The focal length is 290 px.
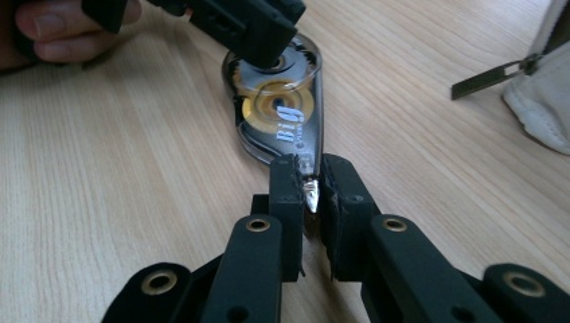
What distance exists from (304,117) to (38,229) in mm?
115

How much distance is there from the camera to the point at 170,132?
0.456ft

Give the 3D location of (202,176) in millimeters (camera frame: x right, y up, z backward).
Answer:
(-35, -7, -124)

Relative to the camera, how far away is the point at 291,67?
136 mm

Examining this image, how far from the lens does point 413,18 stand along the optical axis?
17.5 centimetres

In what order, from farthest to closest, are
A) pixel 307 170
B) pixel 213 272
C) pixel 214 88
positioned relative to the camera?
pixel 214 88
pixel 307 170
pixel 213 272

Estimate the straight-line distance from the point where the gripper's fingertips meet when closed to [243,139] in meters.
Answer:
0.031

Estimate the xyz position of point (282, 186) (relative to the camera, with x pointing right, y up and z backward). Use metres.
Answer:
(0.000, -0.007, -0.076)

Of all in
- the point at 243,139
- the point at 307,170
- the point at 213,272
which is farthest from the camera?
the point at 243,139

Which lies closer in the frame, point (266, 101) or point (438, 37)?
point (266, 101)

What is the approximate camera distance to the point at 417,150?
124mm

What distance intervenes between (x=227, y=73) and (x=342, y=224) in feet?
0.325

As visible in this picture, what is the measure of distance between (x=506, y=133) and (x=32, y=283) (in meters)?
0.196

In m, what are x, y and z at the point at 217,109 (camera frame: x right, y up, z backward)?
(-0.033, 0.026, -0.145)

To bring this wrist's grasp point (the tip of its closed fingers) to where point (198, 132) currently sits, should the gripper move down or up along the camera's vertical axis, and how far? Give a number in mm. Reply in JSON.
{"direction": "up", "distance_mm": 20}

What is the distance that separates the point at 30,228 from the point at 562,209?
205 mm

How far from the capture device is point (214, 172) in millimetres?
125

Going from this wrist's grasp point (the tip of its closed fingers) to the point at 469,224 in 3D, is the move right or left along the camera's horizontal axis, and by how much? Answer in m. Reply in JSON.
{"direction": "right", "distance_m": 0.059}

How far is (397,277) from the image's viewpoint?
2.07 inches

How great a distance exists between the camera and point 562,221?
0.104m

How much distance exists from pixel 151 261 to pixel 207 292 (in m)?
0.057

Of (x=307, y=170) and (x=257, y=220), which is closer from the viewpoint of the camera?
(x=257, y=220)

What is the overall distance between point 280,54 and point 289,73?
0.036ft

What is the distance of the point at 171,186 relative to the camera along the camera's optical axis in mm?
123

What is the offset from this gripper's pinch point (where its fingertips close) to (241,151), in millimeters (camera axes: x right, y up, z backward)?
(-28, 11, -18)

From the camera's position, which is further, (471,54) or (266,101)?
(471,54)

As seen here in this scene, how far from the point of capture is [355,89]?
0.146 m
